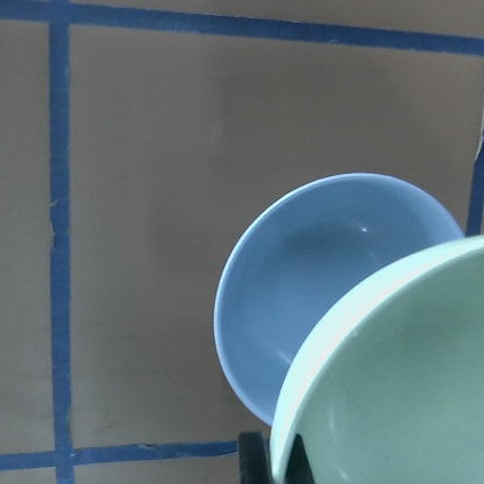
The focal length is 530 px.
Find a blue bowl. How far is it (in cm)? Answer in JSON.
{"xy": [346, 225], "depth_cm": 28.9}
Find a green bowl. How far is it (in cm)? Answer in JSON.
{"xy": [437, 389], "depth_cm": 18.4}
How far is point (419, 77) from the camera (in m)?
0.299
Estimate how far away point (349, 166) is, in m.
0.303
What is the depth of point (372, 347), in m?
0.174
